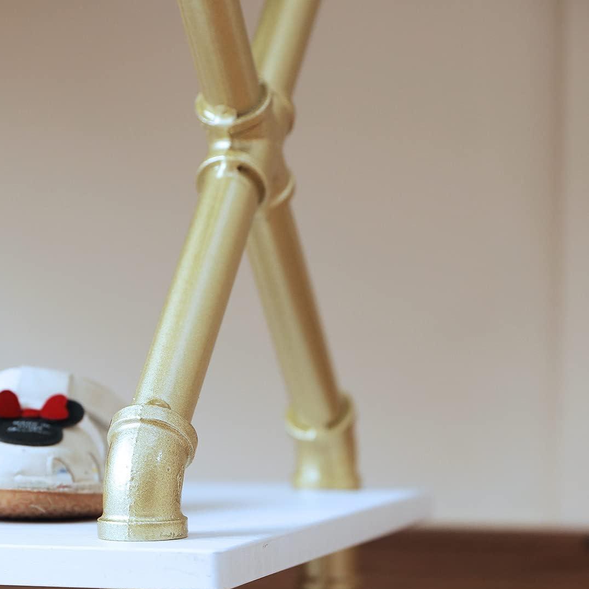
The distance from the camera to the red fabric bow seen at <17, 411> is 81.6 cm.
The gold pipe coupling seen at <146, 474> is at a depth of 72.3 cm.
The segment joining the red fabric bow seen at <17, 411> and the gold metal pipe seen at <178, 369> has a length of 9.9 cm.
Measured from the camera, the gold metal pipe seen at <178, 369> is 75.7 cm away.
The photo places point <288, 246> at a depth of 94.5 cm.
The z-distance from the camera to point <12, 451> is 78.9 cm.
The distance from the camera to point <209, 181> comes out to 83.7 cm.
